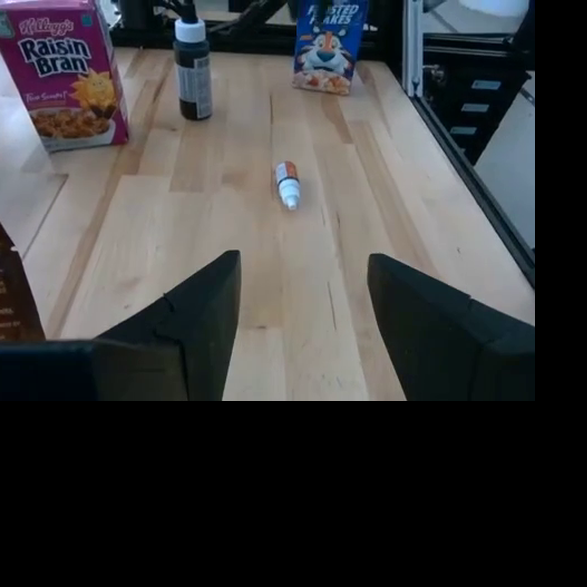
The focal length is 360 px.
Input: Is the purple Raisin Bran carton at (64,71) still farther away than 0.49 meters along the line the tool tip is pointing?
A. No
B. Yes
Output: A. No
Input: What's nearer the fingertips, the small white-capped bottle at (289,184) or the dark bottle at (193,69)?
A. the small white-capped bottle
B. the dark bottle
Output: A. the small white-capped bottle
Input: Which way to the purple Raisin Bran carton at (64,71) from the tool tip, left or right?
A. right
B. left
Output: B. left
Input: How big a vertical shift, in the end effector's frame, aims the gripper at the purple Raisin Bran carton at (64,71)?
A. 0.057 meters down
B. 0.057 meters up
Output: B. 0.057 meters up
